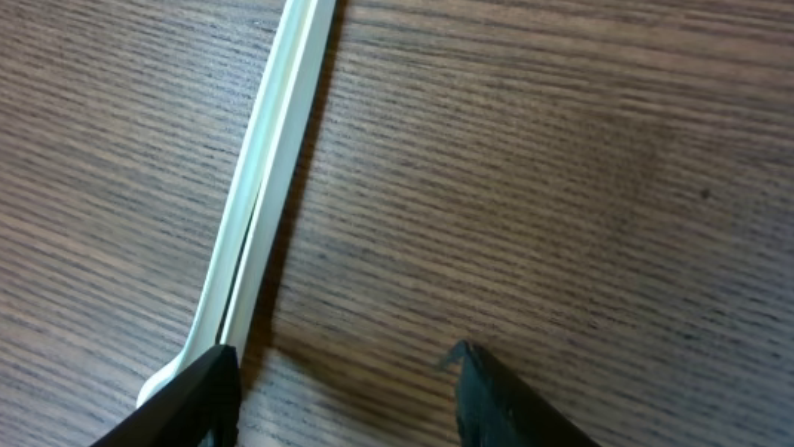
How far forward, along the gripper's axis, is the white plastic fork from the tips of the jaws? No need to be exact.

0.04 m.

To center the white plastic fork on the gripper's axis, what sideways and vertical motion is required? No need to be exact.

0.01 m to the left and 0.05 m up.

